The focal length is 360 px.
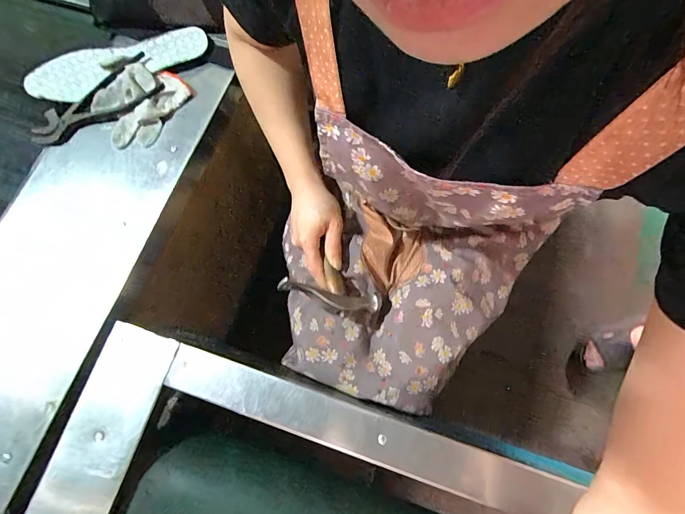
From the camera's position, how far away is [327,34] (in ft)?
0.821

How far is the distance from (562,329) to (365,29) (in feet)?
3.746

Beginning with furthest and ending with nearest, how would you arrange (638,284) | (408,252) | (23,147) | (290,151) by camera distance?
(638,284)
(23,147)
(408,252)
(290,151)

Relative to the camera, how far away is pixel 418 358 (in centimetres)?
45.6

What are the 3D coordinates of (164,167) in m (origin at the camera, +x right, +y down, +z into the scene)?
(-0.248, -0.125, 0.501)

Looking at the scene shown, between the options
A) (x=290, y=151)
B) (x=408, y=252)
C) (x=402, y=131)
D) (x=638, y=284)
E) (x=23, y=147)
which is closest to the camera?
(x=402, y=131)

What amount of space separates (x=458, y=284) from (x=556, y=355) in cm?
80.9

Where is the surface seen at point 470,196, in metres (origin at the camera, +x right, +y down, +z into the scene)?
(0.106, -0.050, 0.298)

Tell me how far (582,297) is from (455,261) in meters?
0.844

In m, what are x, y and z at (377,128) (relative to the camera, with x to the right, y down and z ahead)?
(0.028, -0.102, 0.288)

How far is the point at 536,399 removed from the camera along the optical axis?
104.7 centimetres

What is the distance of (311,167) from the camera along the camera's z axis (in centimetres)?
46.1

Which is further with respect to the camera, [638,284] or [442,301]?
[638,284]

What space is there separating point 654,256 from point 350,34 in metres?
1.158

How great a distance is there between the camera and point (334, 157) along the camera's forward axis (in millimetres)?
355

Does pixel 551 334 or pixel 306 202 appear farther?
pixel 551 334

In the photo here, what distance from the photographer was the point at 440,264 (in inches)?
19.34

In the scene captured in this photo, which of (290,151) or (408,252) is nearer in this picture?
(290,151)

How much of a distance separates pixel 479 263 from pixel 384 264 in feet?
0.444

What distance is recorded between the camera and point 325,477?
0.429 metres

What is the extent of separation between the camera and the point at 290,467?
16.86 inches

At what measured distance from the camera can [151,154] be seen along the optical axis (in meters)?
0.506

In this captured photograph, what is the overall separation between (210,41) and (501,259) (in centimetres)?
54.5
